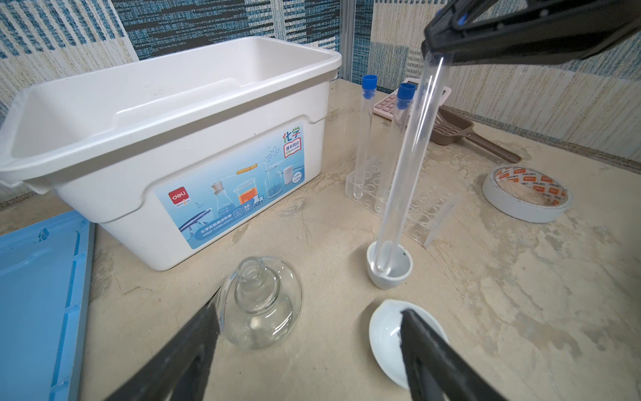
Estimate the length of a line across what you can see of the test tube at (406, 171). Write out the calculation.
True size ≈ 17.9 cm
Opposite edges: (377, 275), (439, 54)
Size in pixels = √((439 − 377)² + (275 − 54)²) = 230 px
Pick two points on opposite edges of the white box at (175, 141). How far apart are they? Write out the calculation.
True size ≈ 27.3 cm
Opposite edges: (156, 57), (199, 249)
Size in pixels = √((199 − 156)² + (249 − 57)²) = 197 px
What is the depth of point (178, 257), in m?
0.271
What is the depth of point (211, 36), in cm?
50.8
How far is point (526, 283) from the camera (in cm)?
24.3
